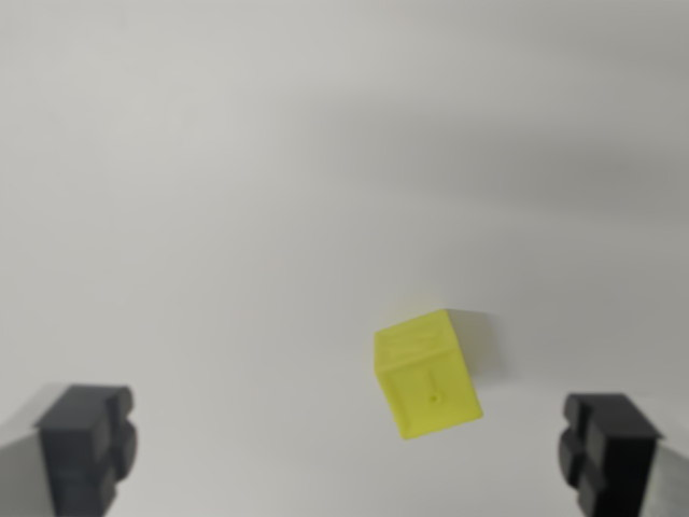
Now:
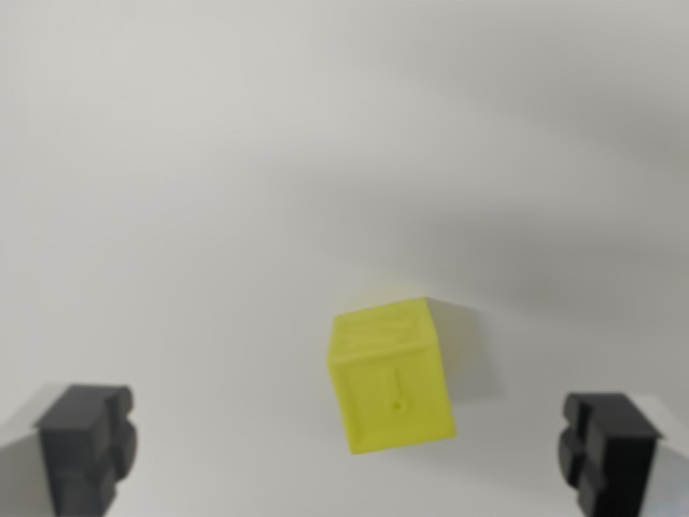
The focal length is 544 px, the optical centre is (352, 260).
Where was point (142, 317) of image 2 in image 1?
[223, 351]
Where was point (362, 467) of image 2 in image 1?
[412, 450]
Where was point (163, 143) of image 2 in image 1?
[225, 216]
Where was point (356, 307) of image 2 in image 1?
[391, 323]
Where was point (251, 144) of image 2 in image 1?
[293, 208]
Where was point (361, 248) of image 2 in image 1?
[389, 276]
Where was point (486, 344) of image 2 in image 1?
[499, 339]
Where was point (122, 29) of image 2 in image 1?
[184, 135]
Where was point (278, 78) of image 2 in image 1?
[308, 155]
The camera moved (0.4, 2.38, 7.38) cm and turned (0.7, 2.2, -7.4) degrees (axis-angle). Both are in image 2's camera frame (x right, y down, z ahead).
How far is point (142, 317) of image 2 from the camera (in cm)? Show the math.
In image 1: (223, 351)
Lens distortion: small
Corrected for the turn = (223, 351) rotated by (-0.7, -2.2, 7.4) degrees = (189, 340)
Disparity in x = 189 - 142 = 47 px
Pixels from centre = 189 - 352 = -163 px
Depth = (focal length * move right - pixels from centre * move ahead) / disparity = (544 * 0.4 - (-163) * 7.38) / 47 = (217.6 - (-1202.94)) / 47 = 1420.54 / 47 = 30.2 cm
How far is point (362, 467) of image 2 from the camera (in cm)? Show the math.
In image 1: (412, 450)
Lens distortion: small
Corrected for the turn = (412, 450) rotated by (-0.7, -2.2, 7.4) degrees = (366, 462)
Disparity in y = 462 - 467 = -5 px, too small to triangulate
Depth by eye ~ 33.0 cm
